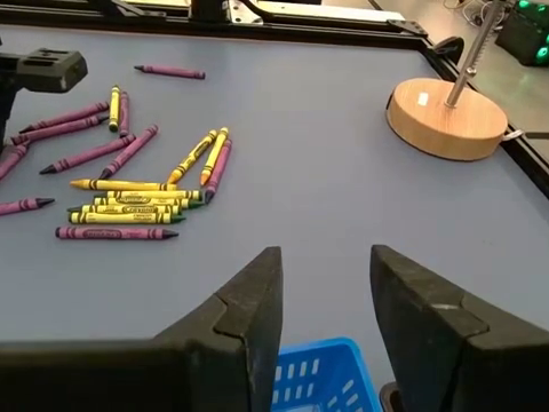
Operator: Find the depth of the spot at pixel x=313, y=133. Answer in a sentence.
Robot: It's about 431 millimeters away.
Operator: Can you tell me which is farther away, the spot at pixel x=541, y=169 or the spot at pixel x=419, y=272? Answer in a sentence.
Robot: That would be the spot at pixel x=541, y=169.
Operator: Which is at a greater distance from the camera, the spot at pixel x=114, y=322 or the spot at pixel x=334, y=180? Tell me briefly.
Robot: Farther: the spot at pixel x=334, y=180
Operator: Need to know the nearer one: the spot at pixel x=297, y=298 or the spot at pixel x=315, y=372. Answer in a sentence.
Robot: It's the spot at pixel x=315, y=372.
